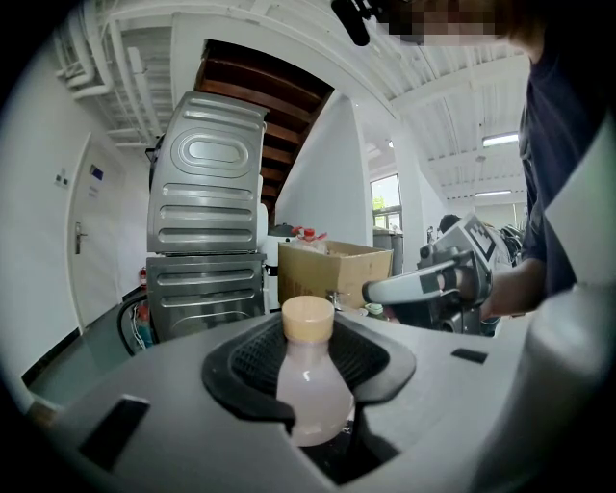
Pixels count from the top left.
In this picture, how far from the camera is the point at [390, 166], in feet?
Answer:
15.4 ft
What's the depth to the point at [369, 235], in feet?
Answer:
3.6 ft
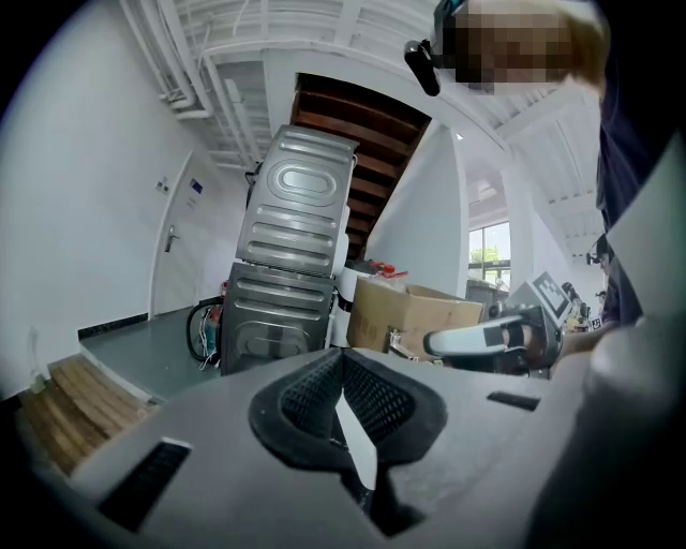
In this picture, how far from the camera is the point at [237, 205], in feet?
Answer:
9.1 ft
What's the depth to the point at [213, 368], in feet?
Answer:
3.1 ft
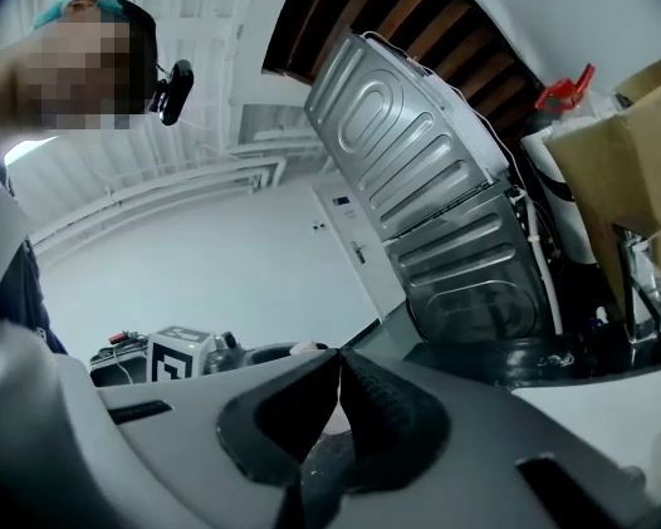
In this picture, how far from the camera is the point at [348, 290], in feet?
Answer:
7.5 ft
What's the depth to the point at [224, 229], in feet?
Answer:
6.1 ft
